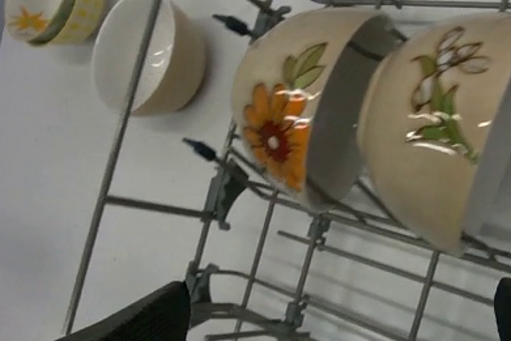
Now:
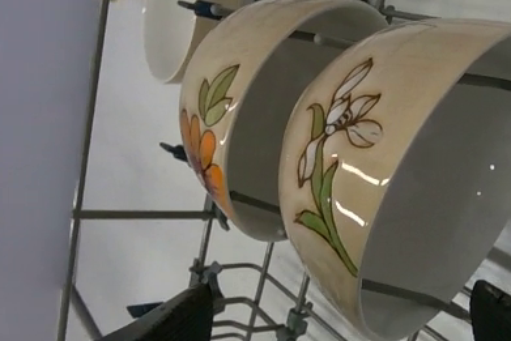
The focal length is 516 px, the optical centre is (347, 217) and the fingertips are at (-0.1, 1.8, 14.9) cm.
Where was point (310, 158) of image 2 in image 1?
[427, 89]
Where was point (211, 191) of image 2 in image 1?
[282, 152]
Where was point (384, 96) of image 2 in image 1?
[485, 43]
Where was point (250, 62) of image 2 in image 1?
[336, 41]
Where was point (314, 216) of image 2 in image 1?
[435, 128]
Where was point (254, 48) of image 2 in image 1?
[336, 32]
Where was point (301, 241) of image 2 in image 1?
[401, 162]
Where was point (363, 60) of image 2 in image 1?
[453, 28]
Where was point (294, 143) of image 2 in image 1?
[401, 85]
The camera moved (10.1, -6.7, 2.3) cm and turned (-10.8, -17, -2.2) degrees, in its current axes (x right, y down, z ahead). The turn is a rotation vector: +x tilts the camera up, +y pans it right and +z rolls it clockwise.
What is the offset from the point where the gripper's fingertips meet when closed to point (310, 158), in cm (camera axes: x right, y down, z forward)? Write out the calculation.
Same point in image 1: (427, 89)
Lens distortion: small
Without the rotation = (427, 89) rotated by (10.8, 17, 2.2) degrees = (618, -34)
Disparity in x = 618 − 310 = 308 px
Pixels from centre = 618 − 347 = 271 px
Depth = (focal length × move right − pixels from centre × move ahead) ÷ disparity = (516 × 10.1 − 271 × 2.3) ÷ 308 = (5211.6 − 623.3) ÷ 308 = 4588.3 ÷ 308 = 14.9 cm
Right of the camera = (x − centre x) × depth ÷ focal length = (310 − 347) × 14.9 ÷ 516 = -1.1 cm
Down from the camera = (y − centre y) × depth ÷ focal length = (158 − 217) × 14.9 ÷ 516 = -1.7 cm
Offset = (right, down, depth) − fingertips = (-1.1, -1.7, 14.9) − (-0.1, 1.8, 14.9) = (-1.0, -3.5, 0.0) cm
Would closing now pinch that exact spot? no
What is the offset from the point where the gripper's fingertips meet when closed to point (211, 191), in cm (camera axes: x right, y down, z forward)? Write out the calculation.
Same point in image 1: (282, 152)
Lens distortion: small
Without the rotation = (282, 152) rotated by (10.8, 17, 2.2) degrees = (442, 48)
Disparity in x = 442 − 211 = 231 px
Pixels from centre = 442 − 347 = 95 px
Depth = (focal length × move right − pixels from centre × move ahead) ÷ disparity = (516 × 10.1 − 95 × 2.3) ÷ 231 = (5211.6 − 218.5) ÷ 231 = 4993.1 ÷ 231 = 21.6 cm
Right of the camera = (x − centre x) × depth ÷ focal length = (211 − 347) × 21.6 ÷ 516 = -5.7 cm
Down from the camera = (y − centre y) × depth ÷ focal length = (191 − 217) × 21.6 ÷ 516 = -1.1 cm
Offset = (right, down, depth) − fingertips = (-5.7, -1.1, 21.6) − (-0.1, 1.8, 14.9) = (-5.6, -2.9, 6.7) cm
Would closing now pinch that exact spot? no
